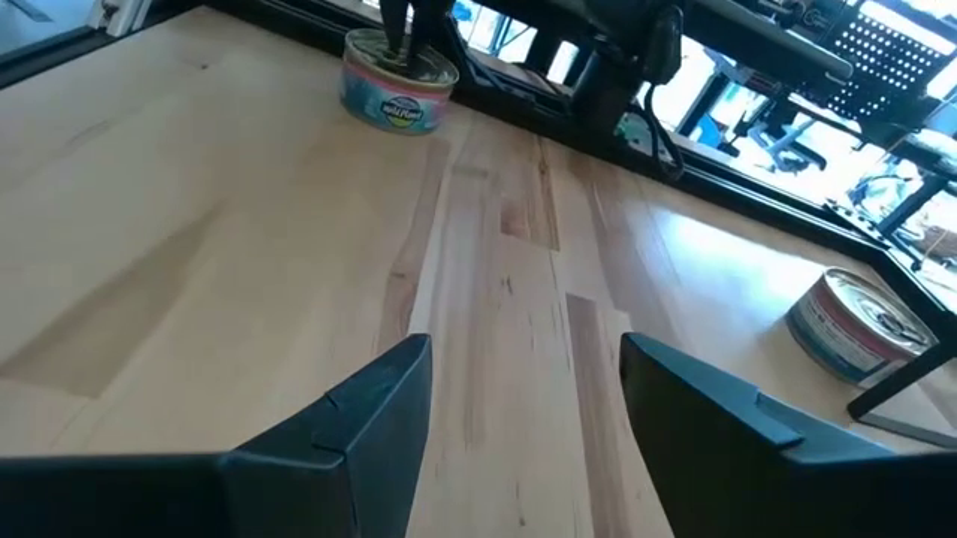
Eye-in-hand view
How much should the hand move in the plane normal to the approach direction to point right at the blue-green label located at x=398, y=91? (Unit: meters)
0.074 m to the left and 0.053 m up.
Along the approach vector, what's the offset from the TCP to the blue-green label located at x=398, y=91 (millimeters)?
271 mm.
